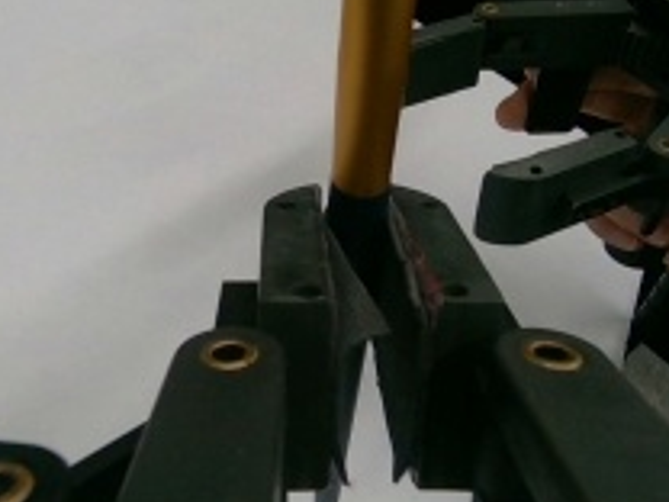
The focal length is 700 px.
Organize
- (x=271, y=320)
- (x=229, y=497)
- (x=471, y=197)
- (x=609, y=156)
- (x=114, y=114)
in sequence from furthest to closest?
(x=471, y=197) > (x=114, y=114) > (x=609, y=156) > (x=271, y=320) > (x=229, y=497)

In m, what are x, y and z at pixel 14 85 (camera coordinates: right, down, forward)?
(-0.144, -0.074, 0.300)

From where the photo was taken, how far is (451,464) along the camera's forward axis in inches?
3.36

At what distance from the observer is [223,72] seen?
37.9 centimetres

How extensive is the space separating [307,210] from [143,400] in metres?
0.15

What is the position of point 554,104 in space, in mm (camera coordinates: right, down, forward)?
(77, -52, 250)

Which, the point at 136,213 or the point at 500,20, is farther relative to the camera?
the point at 136,213

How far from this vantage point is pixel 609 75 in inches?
9.91

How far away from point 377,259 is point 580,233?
355mm

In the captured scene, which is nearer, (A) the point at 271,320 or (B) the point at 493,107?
(A) the point at 271,320

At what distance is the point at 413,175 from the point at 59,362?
0.747 feet

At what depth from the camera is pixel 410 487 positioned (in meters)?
0.26

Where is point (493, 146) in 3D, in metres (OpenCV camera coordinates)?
(0.101, -0.067, 0.453)

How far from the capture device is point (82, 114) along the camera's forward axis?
12.09 inches

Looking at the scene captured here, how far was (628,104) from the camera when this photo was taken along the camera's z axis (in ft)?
0.85

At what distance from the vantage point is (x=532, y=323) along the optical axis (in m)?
0.35

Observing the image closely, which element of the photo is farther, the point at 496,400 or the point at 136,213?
the point at 136,213

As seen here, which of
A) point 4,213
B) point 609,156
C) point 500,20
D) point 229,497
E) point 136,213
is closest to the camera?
point 229,497

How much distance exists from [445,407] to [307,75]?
0.36 meters

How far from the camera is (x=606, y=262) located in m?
0.42

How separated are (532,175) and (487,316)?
0.10m

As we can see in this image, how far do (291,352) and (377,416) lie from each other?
19.7 centimetres

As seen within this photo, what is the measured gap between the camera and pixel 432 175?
15.73 inches
